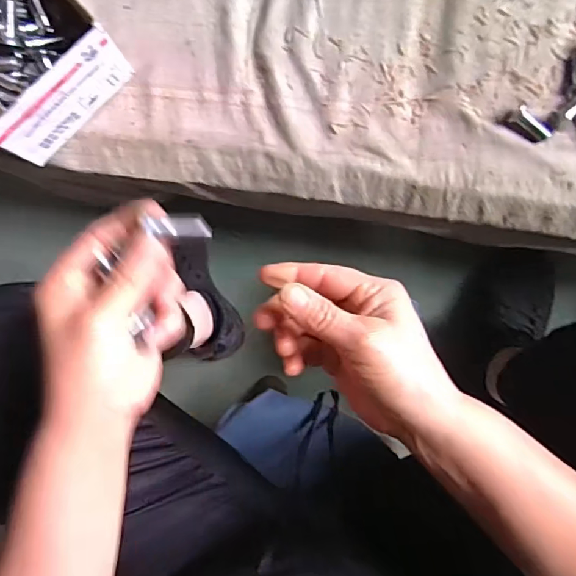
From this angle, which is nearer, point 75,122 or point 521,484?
point 521,484

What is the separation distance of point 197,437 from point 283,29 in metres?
0.39

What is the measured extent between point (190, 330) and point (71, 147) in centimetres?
25.3

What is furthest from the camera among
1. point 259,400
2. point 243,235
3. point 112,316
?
point 243,235

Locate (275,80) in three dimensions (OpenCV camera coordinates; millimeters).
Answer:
(-13, -188, 423)

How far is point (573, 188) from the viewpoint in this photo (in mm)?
408

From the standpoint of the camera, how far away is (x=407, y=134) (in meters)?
0.42

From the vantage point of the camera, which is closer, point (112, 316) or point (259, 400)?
point (112, 316)

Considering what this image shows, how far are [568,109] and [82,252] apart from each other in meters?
0.40

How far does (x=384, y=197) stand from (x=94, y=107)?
27.9cm

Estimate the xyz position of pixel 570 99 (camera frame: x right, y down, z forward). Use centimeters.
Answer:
(23.7, -15.9, 40.4)

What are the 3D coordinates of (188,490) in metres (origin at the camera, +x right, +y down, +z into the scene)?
(-0.087, 0.172, 0.416)

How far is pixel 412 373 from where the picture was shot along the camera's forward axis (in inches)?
10.18

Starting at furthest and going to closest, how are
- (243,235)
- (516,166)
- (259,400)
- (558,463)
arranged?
(243,235)
(259,400)
(516,166)
(558,463)

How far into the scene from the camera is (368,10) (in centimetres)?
41.9

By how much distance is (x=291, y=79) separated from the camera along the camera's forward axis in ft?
1.39

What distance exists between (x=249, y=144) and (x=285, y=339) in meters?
0.21

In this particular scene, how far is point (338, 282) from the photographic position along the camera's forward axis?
0.947 ft

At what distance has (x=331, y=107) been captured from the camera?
41.8cm

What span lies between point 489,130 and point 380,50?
0.12 m

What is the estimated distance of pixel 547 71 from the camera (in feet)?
1.34

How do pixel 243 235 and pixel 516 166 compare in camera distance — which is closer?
pixel 516 166

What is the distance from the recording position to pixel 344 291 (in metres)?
0.29
